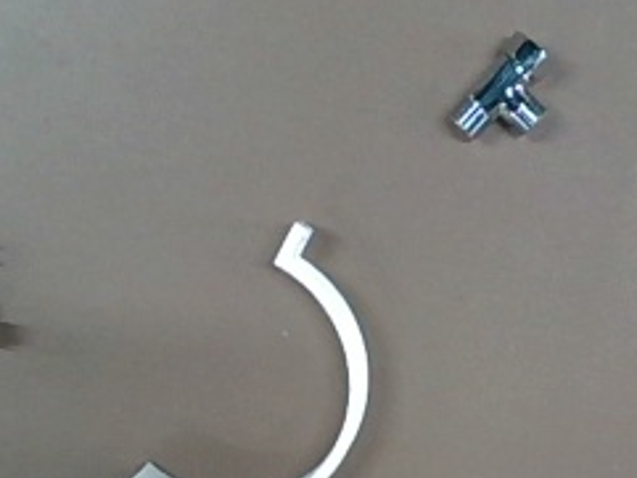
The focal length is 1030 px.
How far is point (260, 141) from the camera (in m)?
0.560
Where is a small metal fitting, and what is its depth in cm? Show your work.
Position in the image: (506, 101)
Endpoints: (488, 80), (540, 120)
Size in the image = √((540 - 488)² + (120 - 80)²) = 66 px
Real size ≈ 3.5 cm
Distance = focal length × real size / size in the image = 1030 × 3.5 / 66 = 54.6 cm
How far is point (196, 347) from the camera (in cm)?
58.2
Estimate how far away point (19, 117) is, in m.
0.566
